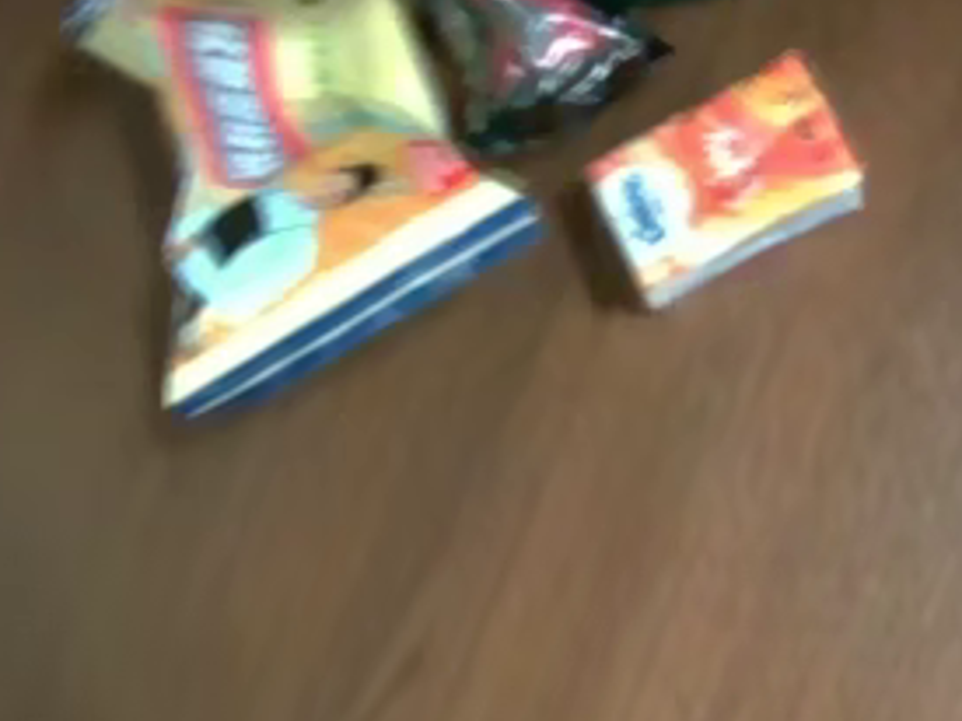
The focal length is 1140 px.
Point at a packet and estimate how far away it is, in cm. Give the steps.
Location: (743, 173)
Edges: (618, 234), (836, 122)
Apparent span = √((836 − 618)² + (234 − 122)²) = 245 px
Real span ≈ 7.4 cm
Distance from the camera = focal length × real span / apparent span = 1140 × 7.4 / 245 = 34.4 cm
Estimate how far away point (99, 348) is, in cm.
47.8
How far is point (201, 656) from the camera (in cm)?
43.8
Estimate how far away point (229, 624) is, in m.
0.435
